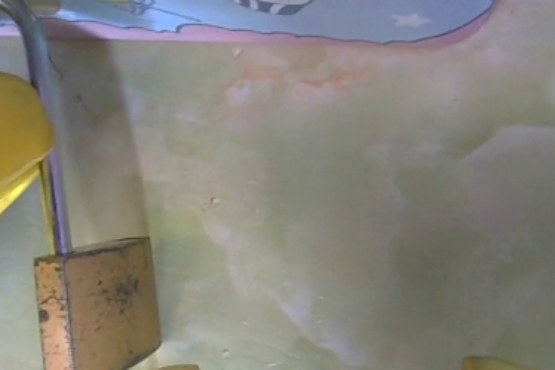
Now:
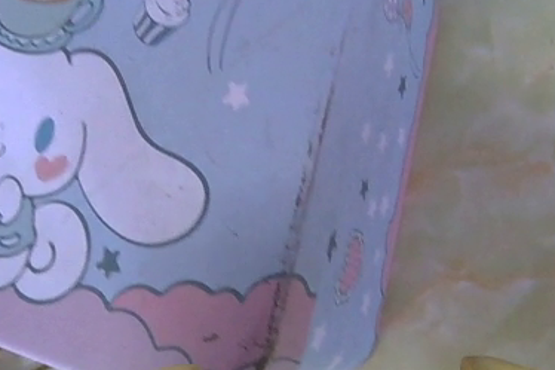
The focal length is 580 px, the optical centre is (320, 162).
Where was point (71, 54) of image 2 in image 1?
out of view
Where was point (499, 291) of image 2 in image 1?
out of view
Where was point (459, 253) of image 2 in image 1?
out of view
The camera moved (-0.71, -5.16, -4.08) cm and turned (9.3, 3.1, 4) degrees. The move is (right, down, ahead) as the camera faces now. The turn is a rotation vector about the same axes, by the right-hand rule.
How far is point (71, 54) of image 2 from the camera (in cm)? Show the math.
In image 1: out of view, so can't triangulate
Depth ≈ 13.4 cm
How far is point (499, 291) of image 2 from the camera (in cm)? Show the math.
In image 1: out of view, so can't triangulate
Depth ≈ 15.7 cm
